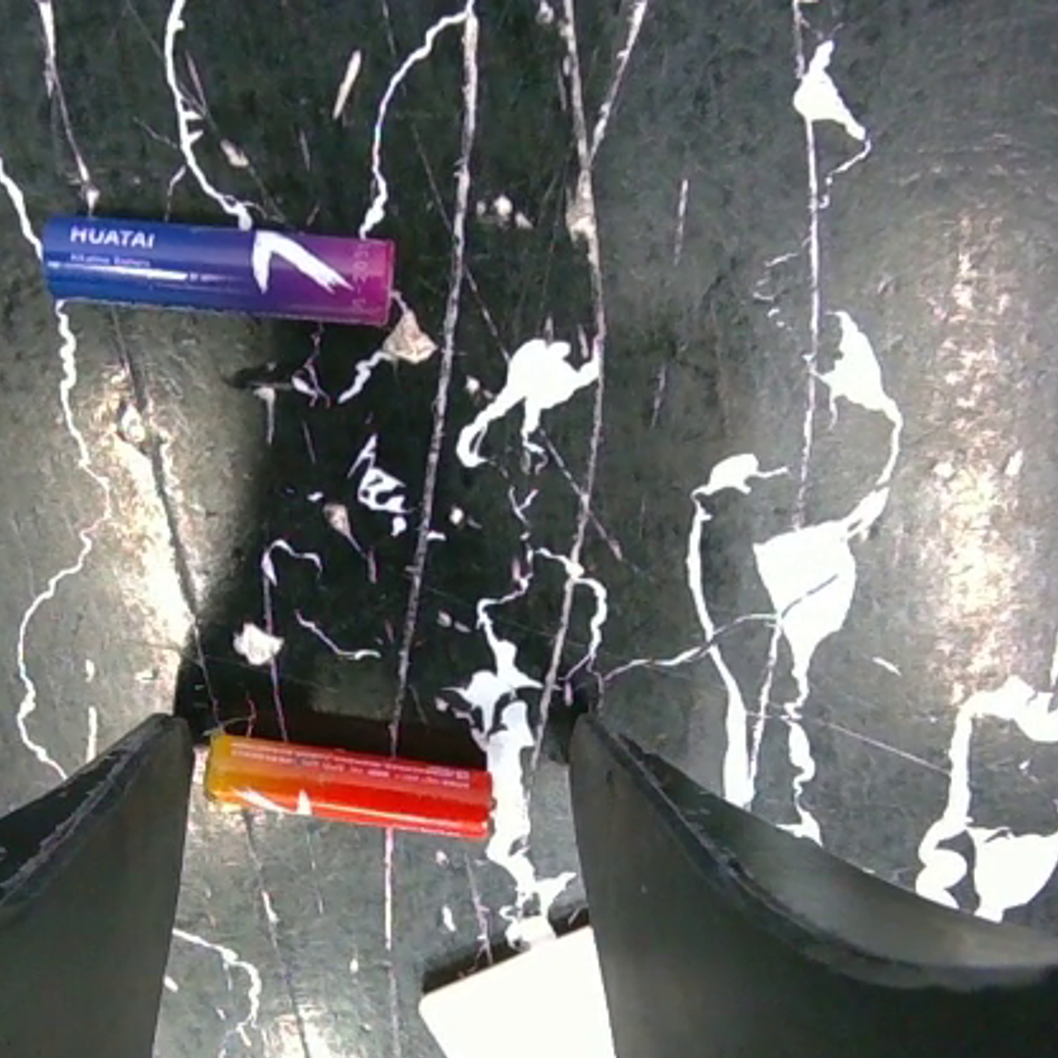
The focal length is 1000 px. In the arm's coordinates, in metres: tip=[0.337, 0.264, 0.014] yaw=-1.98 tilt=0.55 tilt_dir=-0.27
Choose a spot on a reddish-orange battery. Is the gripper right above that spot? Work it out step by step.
Reddish-orange battery: at (270, 775)
Where the gripper would land: (383, 749)
Error right in the image ≈ -0.017 m
Error up in the image ≈ -0.002 m
Image right, in the arm's axes = (cos(yaw), sin(yaw)) = (cos(-1.98), sin(-1.98)) = (-0.398, -0.917)
Image up, in the arm's axes = (-sin(yaw), cos(yaw)) = (0.917, -0.398)
Move = error right × image right + error up × image up = -0.017 × (-0.398, -0.917) + (-0.002) × (0.917, -0.398) = (0.005, 0.016) m
Goal = tip + move = (0.337, 0.264) + (0.005, 0.016) = (0.342, 0.280) m
Distance to move = √(0.005² + 0.016²) = 0.017 m
Lined up (within 0.02 m)? 0.017 < 0.02, so yes
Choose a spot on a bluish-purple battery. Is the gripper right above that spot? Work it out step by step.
Bluish-purple battery: at (260, 272)
Where the gripper would land: (383, 749)
Error right in the image ≈ -0.013 m
Error up in the image ≈ 0.068 m
Image right, in the arm's axes = (cos(yaw), sin(yaw)) = (cos(-1.98), sin(-1.98)) = (-0.398, -0.917)
Image up, in the arm's axes = (-sin(yaw), cos(yaw)) = (0.917, -0.398)
Move = error right × image right + error up × image up = -0.013 × (-0.398, -0.917) + 0.068 × (0.917, -0.398) = (0.068, -0.015) m
Goal = tip + move = (0.337, 0.264) + (0.068, -0.015) = (0.405, 0.249) m
Distance to move = √(0.068² + (-0.015)²) = 0.070 m
Lined up (within 0.02 m)? 0.070 ≥ 0.02, so no
